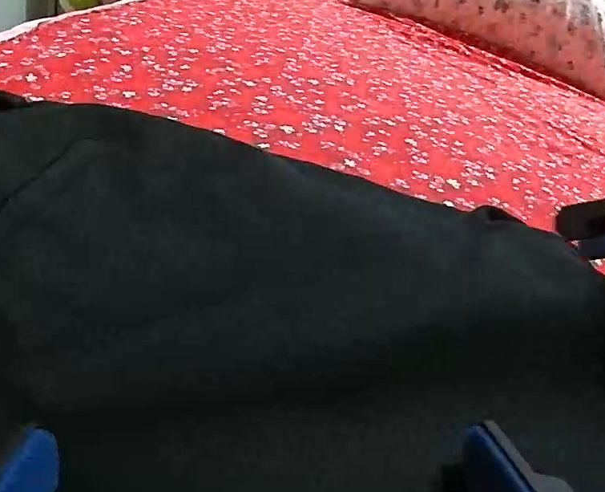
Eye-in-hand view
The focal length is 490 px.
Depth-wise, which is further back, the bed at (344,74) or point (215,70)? bed at (344,74)
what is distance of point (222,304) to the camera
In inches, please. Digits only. 5.5
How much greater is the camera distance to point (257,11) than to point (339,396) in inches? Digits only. 24.0
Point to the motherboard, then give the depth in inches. not in this picture
